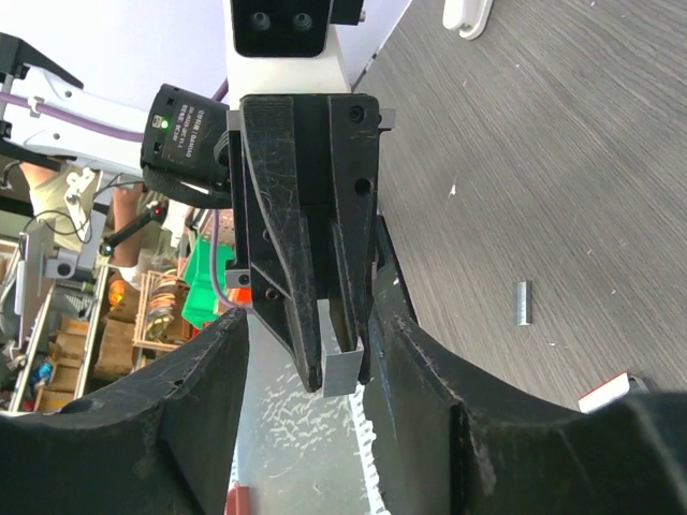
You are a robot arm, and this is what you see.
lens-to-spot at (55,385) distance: 129.3 inches
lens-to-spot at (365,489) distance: 18.5 inches
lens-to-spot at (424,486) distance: 3.6 inches
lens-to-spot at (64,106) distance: 13.8 inches
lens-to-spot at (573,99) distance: 14.8 inches
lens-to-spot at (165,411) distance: 2.8 inches
